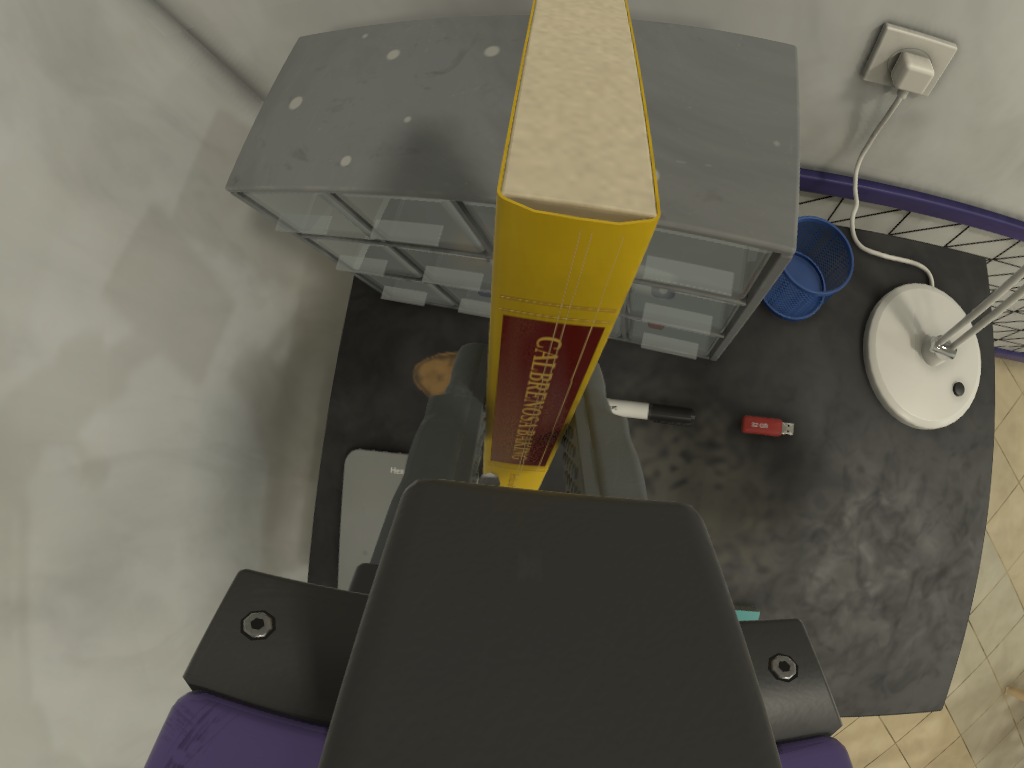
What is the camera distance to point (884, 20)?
0.299 meters

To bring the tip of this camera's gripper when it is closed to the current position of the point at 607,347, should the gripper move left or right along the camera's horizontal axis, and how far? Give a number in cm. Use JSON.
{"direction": "right", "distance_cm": 9.9}

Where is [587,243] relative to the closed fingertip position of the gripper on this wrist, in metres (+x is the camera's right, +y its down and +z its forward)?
(0.005, -0.015, -0.102)

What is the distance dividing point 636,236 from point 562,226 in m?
0.010

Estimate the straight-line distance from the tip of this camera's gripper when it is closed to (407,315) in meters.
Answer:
0.475

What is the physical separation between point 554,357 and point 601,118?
0.043 metres

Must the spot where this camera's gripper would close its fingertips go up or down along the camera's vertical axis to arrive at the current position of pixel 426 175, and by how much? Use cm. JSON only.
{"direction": "up", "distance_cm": 12.3}

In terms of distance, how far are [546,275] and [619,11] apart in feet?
0.243

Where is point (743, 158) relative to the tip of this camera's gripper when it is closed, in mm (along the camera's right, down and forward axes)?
(124, -122, 80)

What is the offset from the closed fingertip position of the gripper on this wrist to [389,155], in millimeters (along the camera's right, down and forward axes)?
(-84, -143, 134)

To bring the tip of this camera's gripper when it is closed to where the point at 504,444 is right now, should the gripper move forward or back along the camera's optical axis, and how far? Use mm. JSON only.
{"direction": "back", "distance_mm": 26}

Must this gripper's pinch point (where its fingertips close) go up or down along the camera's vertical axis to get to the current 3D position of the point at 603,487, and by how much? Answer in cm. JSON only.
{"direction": "down", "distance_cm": 2.5}

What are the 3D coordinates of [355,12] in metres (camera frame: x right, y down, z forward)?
(-0.165, -0.392, 0.427)

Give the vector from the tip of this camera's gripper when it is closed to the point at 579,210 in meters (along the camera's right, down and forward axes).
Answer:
(0.004, -0.019, -0.104)

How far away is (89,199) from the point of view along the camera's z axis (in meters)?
0.376

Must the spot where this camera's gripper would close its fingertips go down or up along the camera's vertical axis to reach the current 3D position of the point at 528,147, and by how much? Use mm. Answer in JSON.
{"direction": "up", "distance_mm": 30}

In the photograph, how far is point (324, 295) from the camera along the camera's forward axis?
2.707ft

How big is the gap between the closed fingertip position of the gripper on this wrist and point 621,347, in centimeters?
40.0

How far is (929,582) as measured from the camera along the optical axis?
1.382ft

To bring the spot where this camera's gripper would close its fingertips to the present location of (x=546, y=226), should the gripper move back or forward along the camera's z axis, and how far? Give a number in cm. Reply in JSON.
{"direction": "back", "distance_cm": 10.4}
